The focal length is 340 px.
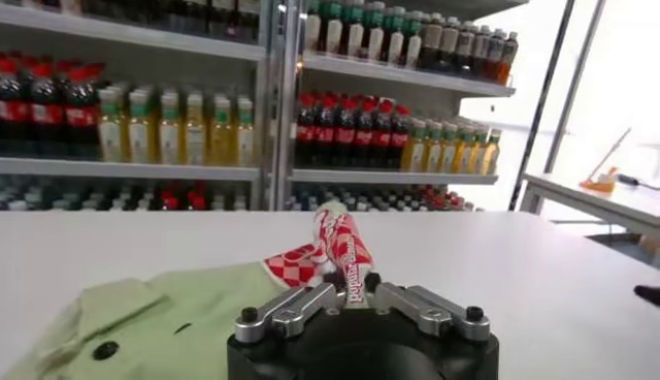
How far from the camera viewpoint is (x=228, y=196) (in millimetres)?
1243

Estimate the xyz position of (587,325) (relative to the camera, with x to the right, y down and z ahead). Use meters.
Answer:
(0.295, 0.154, 0.389)

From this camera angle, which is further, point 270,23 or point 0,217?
point 270,23

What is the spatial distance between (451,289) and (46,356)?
40.2cm

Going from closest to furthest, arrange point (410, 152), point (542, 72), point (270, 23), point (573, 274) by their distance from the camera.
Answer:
1. point (573, 274)
2. point (270, 23)
3. point (410, 152)
4. point (542, 72)

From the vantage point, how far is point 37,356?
0.827ft

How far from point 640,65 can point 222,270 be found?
307.4 cm

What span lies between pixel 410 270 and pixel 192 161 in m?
0.799

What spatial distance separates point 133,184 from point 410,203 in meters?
1.070

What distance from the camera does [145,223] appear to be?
18.90 inches

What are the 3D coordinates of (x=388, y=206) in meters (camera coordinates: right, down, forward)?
(0.218, 0.051, 1.343)

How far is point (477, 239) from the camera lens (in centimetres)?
59.6

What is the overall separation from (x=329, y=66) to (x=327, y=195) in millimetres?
478

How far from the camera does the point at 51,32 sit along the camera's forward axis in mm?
1054

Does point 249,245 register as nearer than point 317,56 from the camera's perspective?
Yes

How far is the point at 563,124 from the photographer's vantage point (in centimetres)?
225.6

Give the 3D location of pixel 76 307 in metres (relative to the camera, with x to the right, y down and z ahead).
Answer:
(-0.236, 0.104, 0.308)

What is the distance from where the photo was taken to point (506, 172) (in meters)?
2.255

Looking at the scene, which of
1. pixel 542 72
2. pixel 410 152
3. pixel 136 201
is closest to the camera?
pixel 136 201

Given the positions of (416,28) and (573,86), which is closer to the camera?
(416,28)

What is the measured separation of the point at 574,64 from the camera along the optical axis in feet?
7.059

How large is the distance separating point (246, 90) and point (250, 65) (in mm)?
95

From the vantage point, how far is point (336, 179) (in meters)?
1.172
